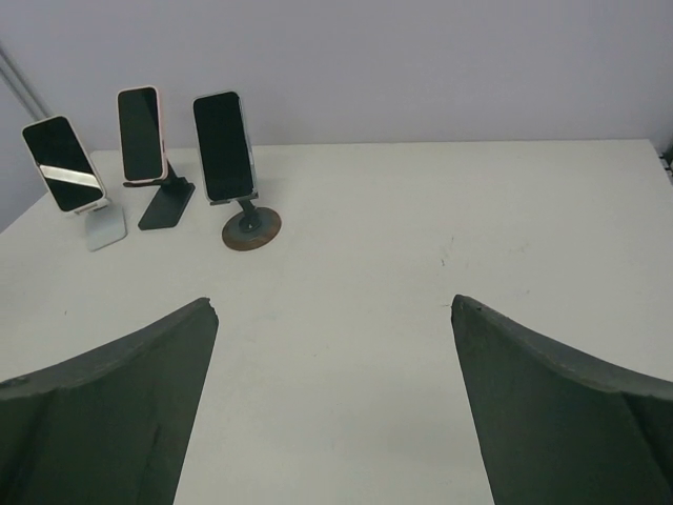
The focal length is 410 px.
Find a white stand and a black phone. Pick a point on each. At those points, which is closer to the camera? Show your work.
White stand: at (103, 223), depth ≈ 70.9 cm
Black phone: at (64, 165), depth ≈ 63.8 cm
Depths: 63.8 < 70.9
Answer: black phone
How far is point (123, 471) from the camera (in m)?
0.086
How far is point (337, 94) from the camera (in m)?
0.707
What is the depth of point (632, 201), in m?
0.539
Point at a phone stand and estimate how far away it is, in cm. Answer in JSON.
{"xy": [164, 210], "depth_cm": 70.1}
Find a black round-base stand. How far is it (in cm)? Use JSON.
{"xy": [253, 226], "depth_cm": 62.0}
